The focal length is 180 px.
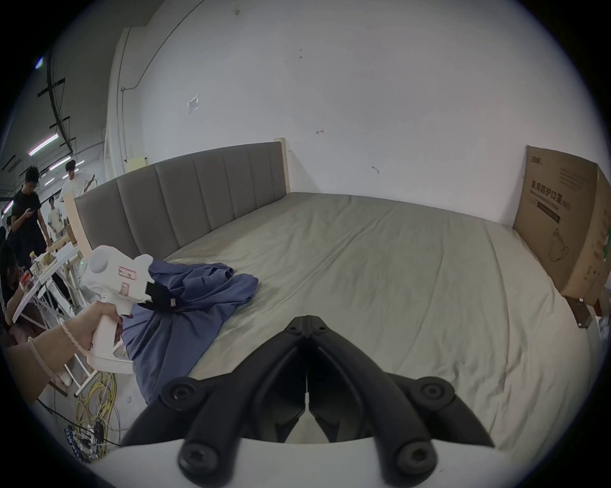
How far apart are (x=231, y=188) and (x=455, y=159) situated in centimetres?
113.7

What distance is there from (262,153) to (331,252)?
741 millimetres

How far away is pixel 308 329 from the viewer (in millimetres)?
90

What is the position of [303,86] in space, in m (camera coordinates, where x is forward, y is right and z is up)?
(0.826, -0.008, 0.961)

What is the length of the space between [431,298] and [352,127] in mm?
925

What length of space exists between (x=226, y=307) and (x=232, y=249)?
27.3cm

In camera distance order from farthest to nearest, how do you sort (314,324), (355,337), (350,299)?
(350,299), (355,337), (314,324)

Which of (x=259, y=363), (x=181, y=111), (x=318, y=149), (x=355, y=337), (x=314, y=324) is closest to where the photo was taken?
(x=259, y=363)

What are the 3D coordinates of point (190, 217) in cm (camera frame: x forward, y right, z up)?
(63.8, -46.6, 11.1)

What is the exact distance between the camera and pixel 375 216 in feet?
2.35

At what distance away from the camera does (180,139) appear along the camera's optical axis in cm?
160.1

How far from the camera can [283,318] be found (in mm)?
323

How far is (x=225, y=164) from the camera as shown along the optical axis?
72.7 cm

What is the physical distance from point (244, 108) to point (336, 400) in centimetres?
157.0

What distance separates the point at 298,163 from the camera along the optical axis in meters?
1.11

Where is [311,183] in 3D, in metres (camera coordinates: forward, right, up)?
(1.136, 0.041, 0.399)

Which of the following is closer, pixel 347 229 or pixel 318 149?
pixel 347 229

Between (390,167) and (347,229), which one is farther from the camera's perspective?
(390,167)

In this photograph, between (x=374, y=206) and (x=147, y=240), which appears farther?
(x=374, y=206)

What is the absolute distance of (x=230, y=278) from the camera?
409 mm

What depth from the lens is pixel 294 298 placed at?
36.7 centimetres

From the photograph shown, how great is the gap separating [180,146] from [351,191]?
2.10 m

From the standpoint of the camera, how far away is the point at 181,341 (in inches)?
10.47
